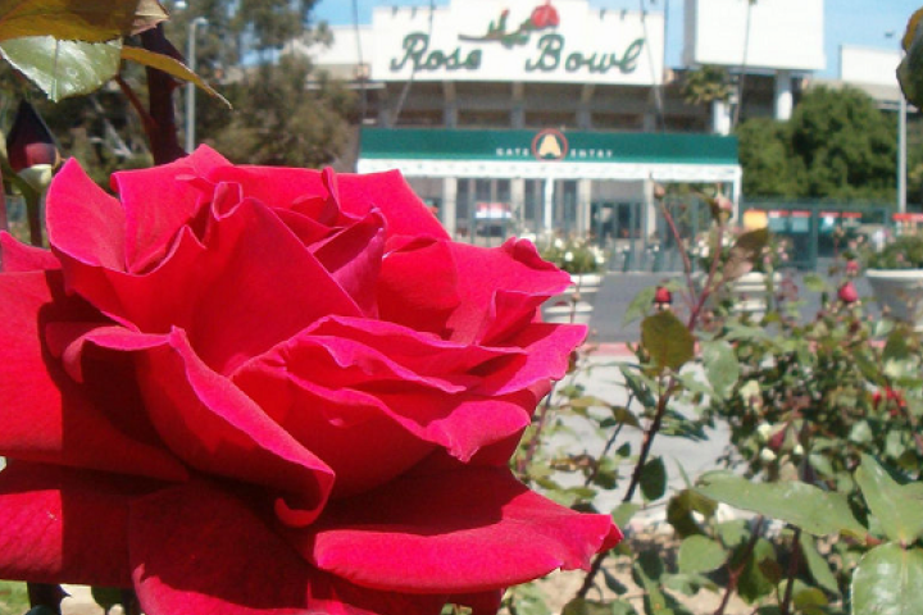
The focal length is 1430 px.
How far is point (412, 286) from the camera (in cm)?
95.5
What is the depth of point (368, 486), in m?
0.943
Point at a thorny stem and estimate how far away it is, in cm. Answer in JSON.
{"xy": [660, 400], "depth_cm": 114.4}
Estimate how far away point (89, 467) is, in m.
0.937
